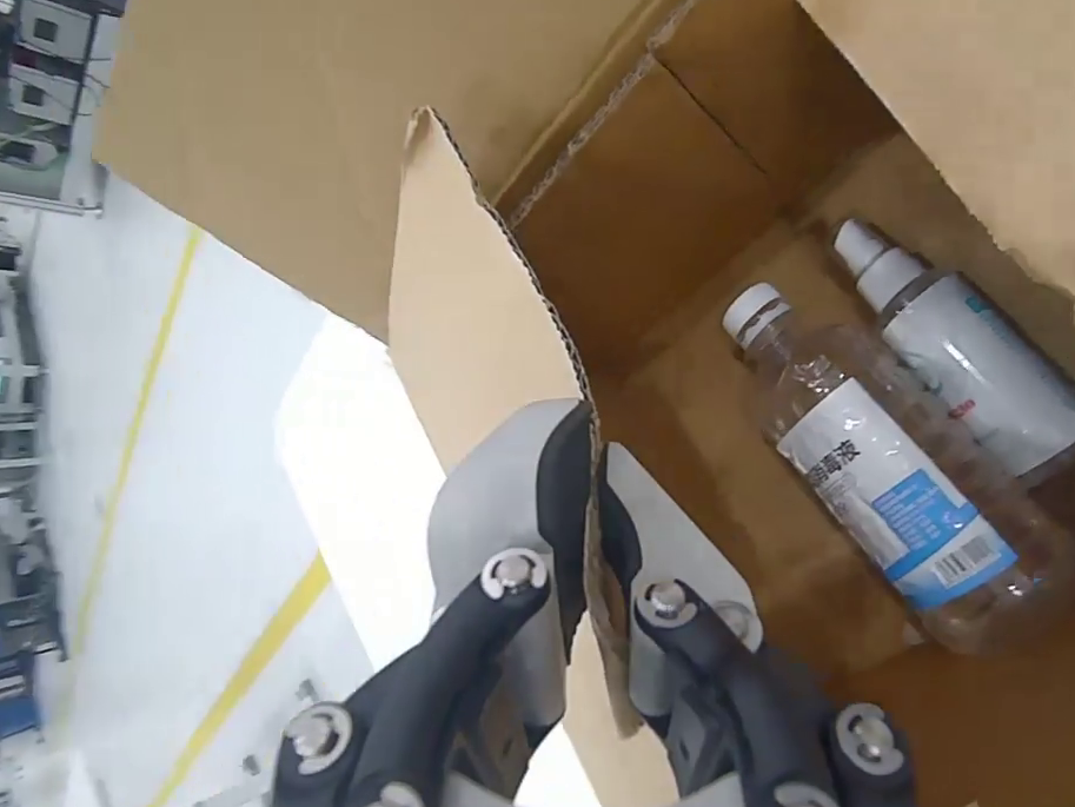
Do you know how wide the white bottle at <956, 341> is in centimeters? Round it. Number only. 4
Estimate the physical length of the white bottle at <956, 341> from the picture. (Unit: centimeters) Round it. Number only. 14
